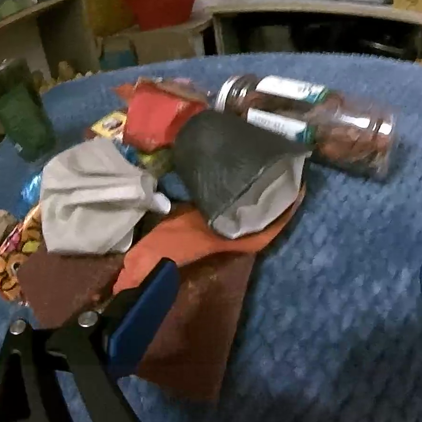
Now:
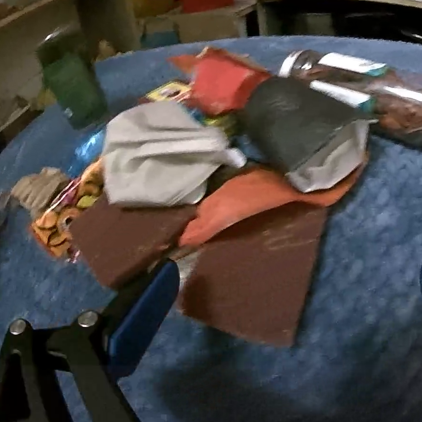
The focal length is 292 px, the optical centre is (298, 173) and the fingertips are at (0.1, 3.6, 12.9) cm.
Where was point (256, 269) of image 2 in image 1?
[181, 323]
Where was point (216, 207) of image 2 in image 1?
[140, 260]
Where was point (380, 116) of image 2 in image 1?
[318, 145]
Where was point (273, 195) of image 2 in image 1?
[194, 247]
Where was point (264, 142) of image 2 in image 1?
[191, 184]
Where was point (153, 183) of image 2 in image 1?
[84, 232]
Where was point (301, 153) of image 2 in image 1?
[222, 199]
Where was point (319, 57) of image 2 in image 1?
[256, 82]
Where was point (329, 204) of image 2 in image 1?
[258, 249]
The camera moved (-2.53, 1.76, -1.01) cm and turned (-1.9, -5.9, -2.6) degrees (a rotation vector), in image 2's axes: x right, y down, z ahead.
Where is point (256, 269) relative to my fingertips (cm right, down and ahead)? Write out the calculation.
In image 1: (181, 323)
Lens distortion: too large to triangulate
Depth ~ 13.3 cm
Right of the camera ~ -2.0 cm
Down from the camera ~ 4.6 cm
From the fingertips = (right, down, depth) - fingertips = (-2.0, 4.6, 13.3) - (0.1, 3.6, 12.9) = (-2.1, 1.0, 0.4) cm
If I closed now, would that point be between the fingertips? maybe
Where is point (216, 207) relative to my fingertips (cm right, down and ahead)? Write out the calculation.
In image 1: (140, 260)
Lens distortion: too large to triangulate
Depth ~ 14.0 cm
Right of the camera = (x - centre x) * depth / focal length = (216 - 298) * 14.0 / 292 = -3.9 cm
Down from the camera = (y - centre y) * depth / focal length = (207 - 173) * 14.0 / 292 = 1.6 cm
From the fingertips = (right, down, depth) - fingertips = (-3.9, 1.6, 14.0) - (0.1, 3.6, 12.9) = (-4.0, -2.0, 1.1) cm
If I closed now, would that point be between the fingertips? no
